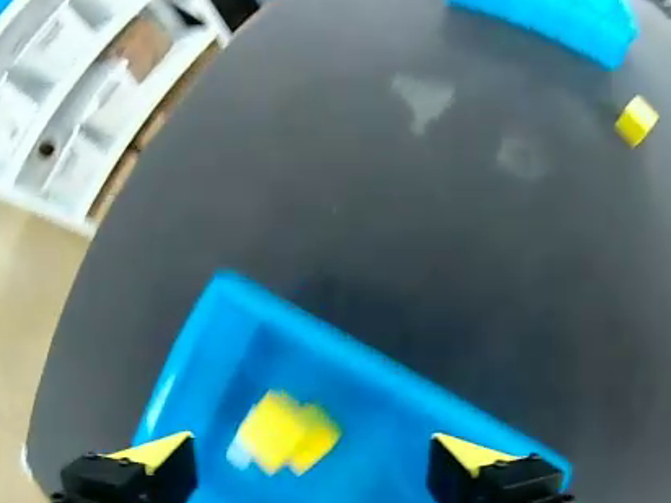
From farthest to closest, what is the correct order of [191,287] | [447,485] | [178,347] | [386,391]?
[191,287] → [386,391] → [178,347] → [447,485]

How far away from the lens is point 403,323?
227 millimetres

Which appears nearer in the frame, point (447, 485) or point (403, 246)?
point (447, 485)

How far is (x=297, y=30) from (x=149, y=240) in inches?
11.48

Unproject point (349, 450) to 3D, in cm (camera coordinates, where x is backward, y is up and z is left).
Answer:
(-20.5, -13.4, -1.1)

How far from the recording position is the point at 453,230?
24.1 cm

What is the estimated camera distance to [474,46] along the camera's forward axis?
11.60 inches

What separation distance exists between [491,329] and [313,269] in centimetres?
13.4

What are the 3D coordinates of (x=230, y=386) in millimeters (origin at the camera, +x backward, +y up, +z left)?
(-232, -99, 78)

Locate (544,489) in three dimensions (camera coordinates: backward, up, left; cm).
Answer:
(-5.7, -5.4, -5.3)

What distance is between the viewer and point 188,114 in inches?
13.18

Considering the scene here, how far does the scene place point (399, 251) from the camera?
24.3 centimetres

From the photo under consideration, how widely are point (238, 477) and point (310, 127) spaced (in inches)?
11.66

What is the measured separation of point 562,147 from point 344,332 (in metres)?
0.248

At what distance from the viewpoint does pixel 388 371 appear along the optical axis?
0.157 metres

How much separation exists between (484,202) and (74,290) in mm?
412

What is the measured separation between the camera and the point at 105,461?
0.061m

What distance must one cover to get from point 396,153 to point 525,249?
0.124 metres

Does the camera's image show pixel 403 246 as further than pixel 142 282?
No

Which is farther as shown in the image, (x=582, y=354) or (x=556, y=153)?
(x=556, y=153)

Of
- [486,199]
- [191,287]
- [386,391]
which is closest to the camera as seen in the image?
[386,391]

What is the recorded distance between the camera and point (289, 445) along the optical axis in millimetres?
156

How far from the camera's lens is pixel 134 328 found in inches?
10.54
